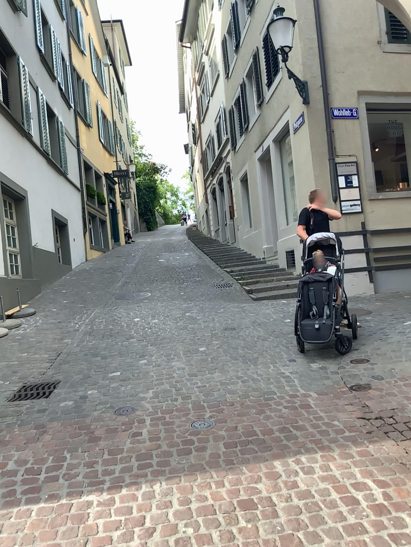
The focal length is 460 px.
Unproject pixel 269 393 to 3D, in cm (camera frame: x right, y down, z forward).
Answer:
(55, 106, 384)

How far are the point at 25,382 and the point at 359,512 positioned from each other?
3458 millimetres

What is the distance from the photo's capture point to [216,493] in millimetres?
2451

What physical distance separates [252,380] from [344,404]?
34.1 inches

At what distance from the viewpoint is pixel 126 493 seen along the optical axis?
2.50 meters

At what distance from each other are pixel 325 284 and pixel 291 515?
301cm

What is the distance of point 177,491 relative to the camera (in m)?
2.49

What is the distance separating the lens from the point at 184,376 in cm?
432

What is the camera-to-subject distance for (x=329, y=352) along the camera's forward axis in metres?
4.69

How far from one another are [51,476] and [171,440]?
30.9 inches

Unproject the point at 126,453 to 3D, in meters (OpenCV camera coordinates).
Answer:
(-0.51, 1.20, 2.94)

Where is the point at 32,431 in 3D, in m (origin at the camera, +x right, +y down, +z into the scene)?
(-1.25, 1.19, 3.31)

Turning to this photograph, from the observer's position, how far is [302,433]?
3080mm

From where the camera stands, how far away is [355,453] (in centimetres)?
279

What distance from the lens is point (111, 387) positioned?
13.8 feet

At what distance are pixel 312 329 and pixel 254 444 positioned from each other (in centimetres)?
200

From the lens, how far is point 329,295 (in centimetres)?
495
